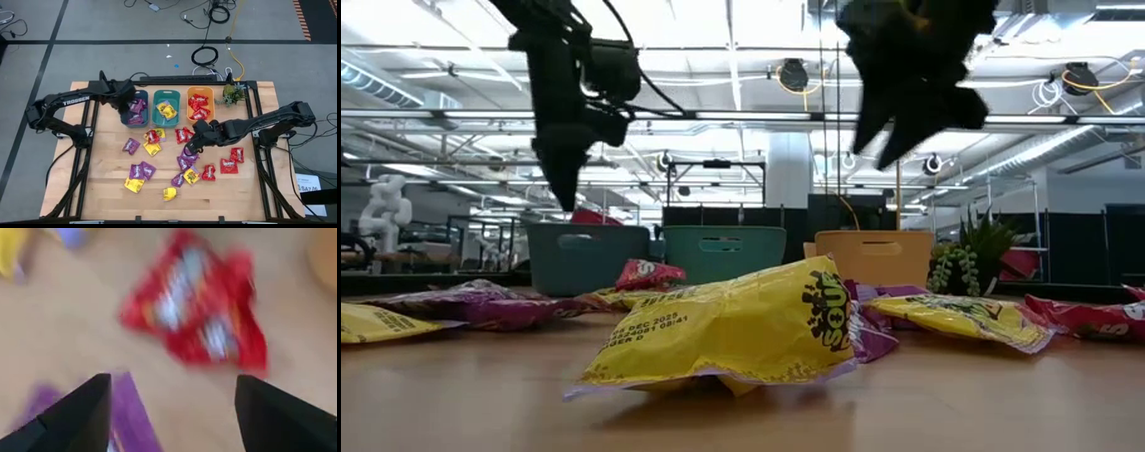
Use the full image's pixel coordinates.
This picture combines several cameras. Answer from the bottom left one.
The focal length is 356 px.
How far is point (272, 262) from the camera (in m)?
0.25
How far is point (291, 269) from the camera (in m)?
0.24
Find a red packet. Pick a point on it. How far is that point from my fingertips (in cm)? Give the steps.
Where the fingertips would meet: at (174, 384), depth ~ 10.9 cm
Red packet: at (198, 304), depth ~ 22.4 cm
Ahead = object depth - fingertip depth = 22.4 - 10.9 = 11.5 cm
Right of the fingertips ~ 2.6 cm
Down from the fingertips ~ -3.1 cm
Straight-line distance = sqrt(ahead**2 + right**2 + down**2) = sqrt(11.5**2 + 2.6**2 + (-3.1)**2) = 12.2 cm
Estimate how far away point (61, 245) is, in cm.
27.3
